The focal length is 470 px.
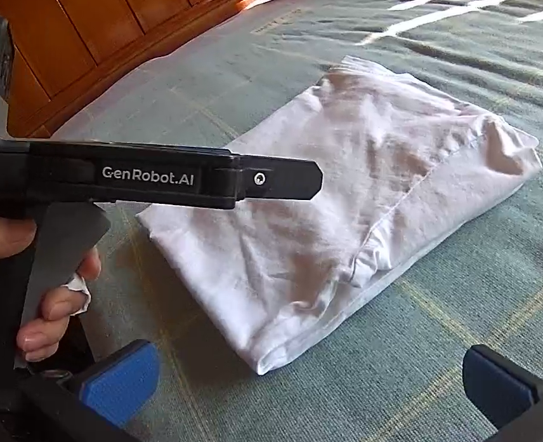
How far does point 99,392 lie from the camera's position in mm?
100

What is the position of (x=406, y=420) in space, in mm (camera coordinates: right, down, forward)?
(63, 95, 206)

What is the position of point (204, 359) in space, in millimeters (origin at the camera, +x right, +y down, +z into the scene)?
(-43, 87, 290)

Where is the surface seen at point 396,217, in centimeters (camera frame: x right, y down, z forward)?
(7.5, -0.2, 28.1)

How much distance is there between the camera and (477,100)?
15.73 inches

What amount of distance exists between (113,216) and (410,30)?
1.409 feet

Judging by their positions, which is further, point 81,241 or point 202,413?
point 202,413

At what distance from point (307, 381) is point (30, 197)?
168 millimetres

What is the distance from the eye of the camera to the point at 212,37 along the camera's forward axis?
0.915m

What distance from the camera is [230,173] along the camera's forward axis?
0.167 m

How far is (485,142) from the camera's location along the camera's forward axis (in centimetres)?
29.9

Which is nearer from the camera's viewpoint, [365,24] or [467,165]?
[467,165]

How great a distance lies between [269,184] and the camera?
0.659 ft

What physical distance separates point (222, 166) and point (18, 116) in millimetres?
938

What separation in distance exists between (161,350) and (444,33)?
1.580 ft

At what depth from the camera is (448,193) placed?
0.915 ft

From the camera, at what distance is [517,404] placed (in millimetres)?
94

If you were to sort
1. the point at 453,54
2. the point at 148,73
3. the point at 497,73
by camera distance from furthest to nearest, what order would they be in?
the point at 148,73 → the point at 453,54 → the point at 497,73

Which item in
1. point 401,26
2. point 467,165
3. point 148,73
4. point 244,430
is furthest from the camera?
point 148,73

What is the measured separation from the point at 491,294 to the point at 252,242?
16.5cm

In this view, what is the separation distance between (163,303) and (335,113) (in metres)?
0.215

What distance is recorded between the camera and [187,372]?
0.289m

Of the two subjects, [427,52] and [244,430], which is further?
[427,52]
